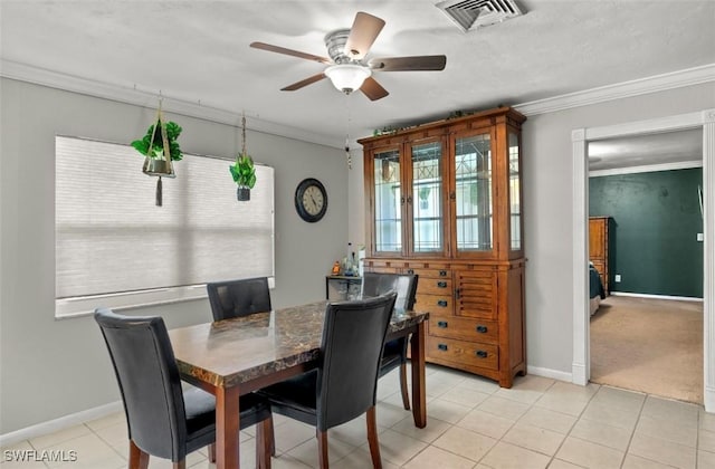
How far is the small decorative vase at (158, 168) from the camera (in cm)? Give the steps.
Endpoints: (142, 168), (174, 170)
Actual span ≈ 17.5 cm
Span in pixels = √((174 − 142)² + (170 − 168)²) = 32 px
Focal length ≈ 420 px
Depth = focal length × actual span / span in pixels = 420 × 17.5 / 32 = 229.7 cm
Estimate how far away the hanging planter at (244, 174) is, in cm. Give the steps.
Endpoints: (237, 155), (249, 200)
Actual span ≈ 31.4 cm
Span in pixels = √((249 − 237)² + (200 − 155)²) = 47 px
Depth = focal length × actual span / span in pixels = 420 × 31.4 / 47 = 280.6 cm
